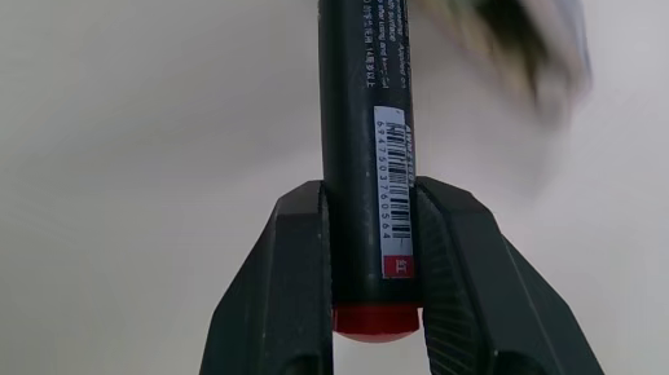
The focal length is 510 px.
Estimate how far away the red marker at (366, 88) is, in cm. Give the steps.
Physical size ≈ 1.7 cm
Opposite edges: (320, 91), (411, 87)
Size in pixels = √((411 − 320)² + (91 − 87)²) = 91 px
Distance from the camera = focal length × physical size ÷ size in pixels = 510 × 1.7 ÷ 91 = 9.5 cm
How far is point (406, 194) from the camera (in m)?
0.088
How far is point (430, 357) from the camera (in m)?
0.079
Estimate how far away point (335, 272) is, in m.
0.085
